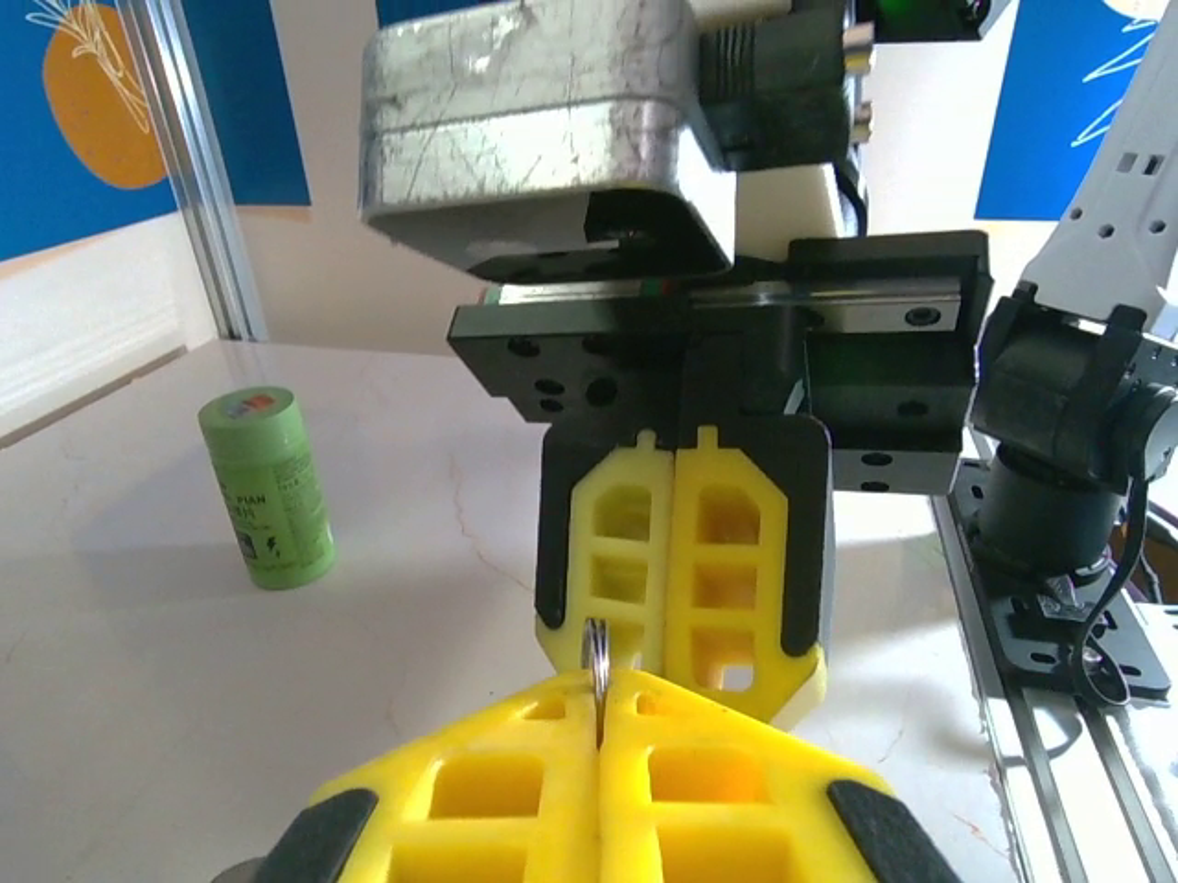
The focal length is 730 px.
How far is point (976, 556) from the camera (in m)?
0.405
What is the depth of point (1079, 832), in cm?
27.2
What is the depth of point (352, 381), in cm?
66.9
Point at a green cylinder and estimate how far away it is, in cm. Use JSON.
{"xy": [251, 427], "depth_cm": 36.6}
